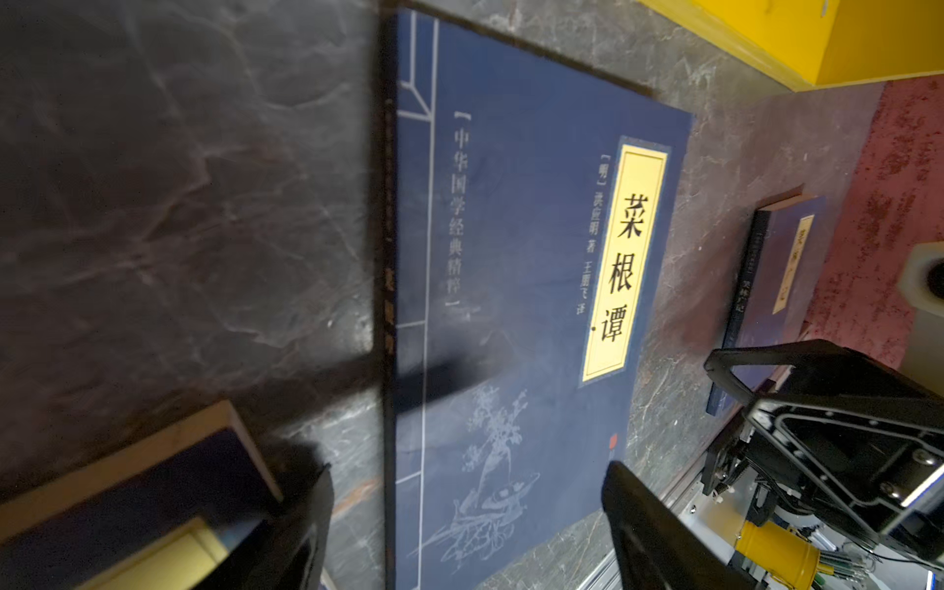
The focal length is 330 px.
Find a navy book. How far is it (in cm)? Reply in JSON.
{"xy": [532, 170], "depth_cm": 10.2}
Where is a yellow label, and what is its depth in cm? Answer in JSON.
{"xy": [640, 170], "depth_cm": 13.2}
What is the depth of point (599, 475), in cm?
18.1
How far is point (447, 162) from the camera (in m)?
0.09
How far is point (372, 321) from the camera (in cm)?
9.5
